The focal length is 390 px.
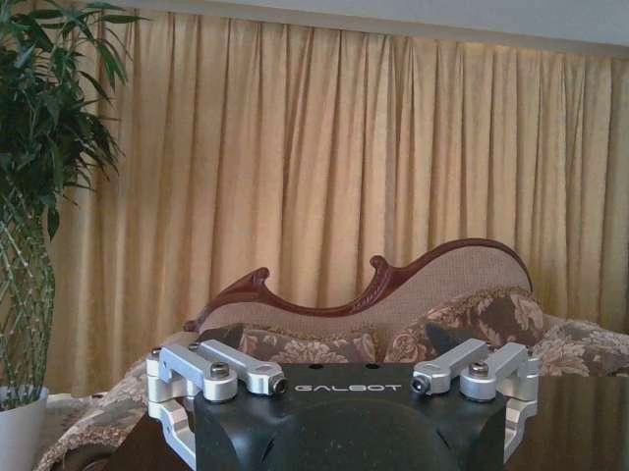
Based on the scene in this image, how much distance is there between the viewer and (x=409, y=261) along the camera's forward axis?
2.394 metres

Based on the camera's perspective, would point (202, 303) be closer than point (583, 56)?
Yes

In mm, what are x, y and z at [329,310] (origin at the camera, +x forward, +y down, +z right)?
(1836, 332, 66)

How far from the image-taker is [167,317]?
2.271m

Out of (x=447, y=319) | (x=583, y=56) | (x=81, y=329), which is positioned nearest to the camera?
(x=447, y=319)

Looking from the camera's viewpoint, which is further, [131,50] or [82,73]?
[131,50]

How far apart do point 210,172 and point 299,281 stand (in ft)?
2.733

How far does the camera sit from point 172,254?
226.2 cm

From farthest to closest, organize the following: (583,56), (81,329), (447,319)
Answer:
(583,56), (81,329), (447,319)

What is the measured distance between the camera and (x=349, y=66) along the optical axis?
93.46 inches

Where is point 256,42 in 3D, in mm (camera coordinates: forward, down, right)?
(2308, -1187, -358)

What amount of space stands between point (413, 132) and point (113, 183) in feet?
5.972

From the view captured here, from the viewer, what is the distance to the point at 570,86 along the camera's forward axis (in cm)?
255.8

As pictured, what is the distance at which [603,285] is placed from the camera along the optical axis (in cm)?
258.2

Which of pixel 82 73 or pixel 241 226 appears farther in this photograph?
pixel 241 226

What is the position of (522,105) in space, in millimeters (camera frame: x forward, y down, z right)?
(2518, -886, 1352)

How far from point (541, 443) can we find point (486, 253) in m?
1.542

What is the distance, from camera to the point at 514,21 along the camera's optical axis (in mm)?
2074

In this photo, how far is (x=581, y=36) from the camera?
2.187 meters

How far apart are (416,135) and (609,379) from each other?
1.962 meters

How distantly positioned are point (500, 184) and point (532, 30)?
886mm

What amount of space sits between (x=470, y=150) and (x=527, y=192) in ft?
1.548

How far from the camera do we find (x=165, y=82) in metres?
2.241
